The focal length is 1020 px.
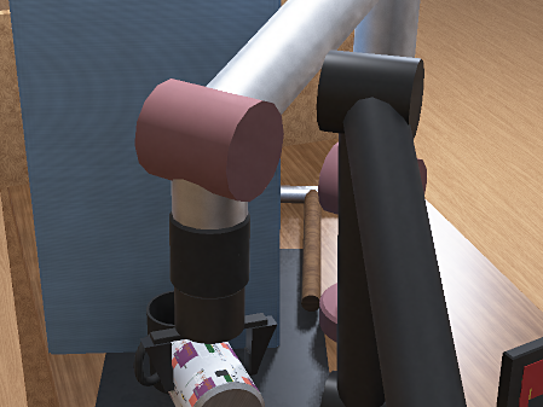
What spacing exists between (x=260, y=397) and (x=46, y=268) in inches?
13.70

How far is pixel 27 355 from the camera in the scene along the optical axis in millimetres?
1804

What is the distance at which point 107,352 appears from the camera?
121.9 centimetres

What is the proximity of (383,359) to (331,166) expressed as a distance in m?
0.597

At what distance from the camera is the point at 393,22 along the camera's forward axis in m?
1.070

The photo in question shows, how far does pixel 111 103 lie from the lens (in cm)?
106.9

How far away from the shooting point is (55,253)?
1.150 metres

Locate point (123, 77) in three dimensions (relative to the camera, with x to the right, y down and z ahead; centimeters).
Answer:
(-15.5, -13.2, 105.6)

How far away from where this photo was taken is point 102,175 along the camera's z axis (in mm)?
1108

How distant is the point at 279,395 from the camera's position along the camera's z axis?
1154 mm

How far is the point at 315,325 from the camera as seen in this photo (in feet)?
4.179

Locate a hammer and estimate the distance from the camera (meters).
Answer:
[310,242], 1.403 meters

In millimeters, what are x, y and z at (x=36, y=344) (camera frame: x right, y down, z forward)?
(-417, 252, 1801)

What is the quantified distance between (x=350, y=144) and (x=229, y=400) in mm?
347

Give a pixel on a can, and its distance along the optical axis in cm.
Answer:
(214, 395), 91.3 cm
